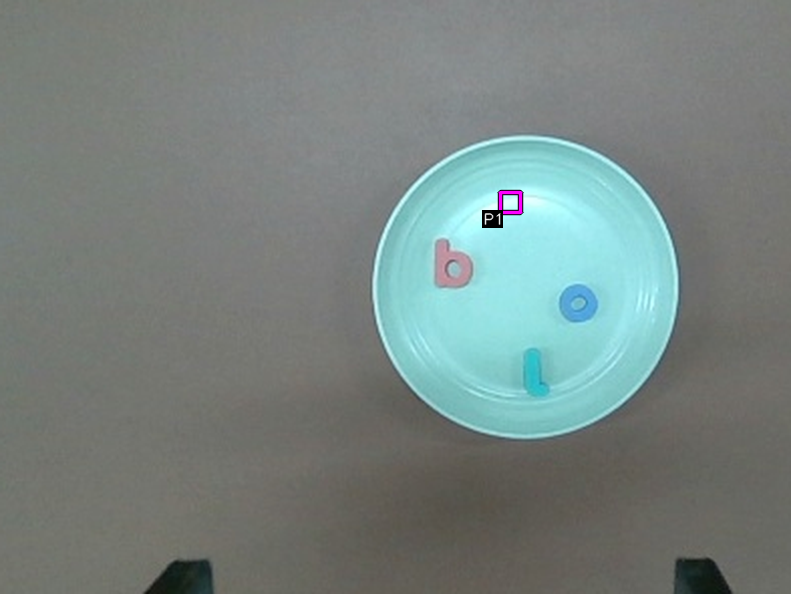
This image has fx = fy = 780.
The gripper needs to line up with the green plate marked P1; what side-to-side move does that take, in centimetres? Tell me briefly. Something like 1.9 centimeters to the right.
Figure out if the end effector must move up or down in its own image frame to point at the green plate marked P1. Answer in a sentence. Shift up, then it points at the green plate marked P1.
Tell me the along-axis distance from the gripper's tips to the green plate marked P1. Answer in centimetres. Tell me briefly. Roughly 36.4 centimeters.
